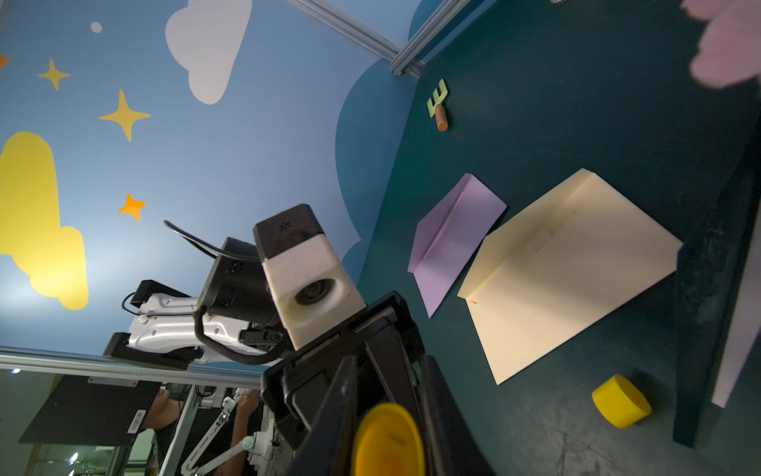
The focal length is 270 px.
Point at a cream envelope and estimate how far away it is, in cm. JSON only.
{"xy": [580, 252], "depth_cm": 27.0}
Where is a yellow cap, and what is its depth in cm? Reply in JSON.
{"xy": [622, 404], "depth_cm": 19.6}
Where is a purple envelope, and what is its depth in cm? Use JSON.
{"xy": [453, 229], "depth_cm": 46.8}
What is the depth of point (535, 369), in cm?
28.0
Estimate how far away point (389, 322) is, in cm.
17.0
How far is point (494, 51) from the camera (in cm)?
50.3
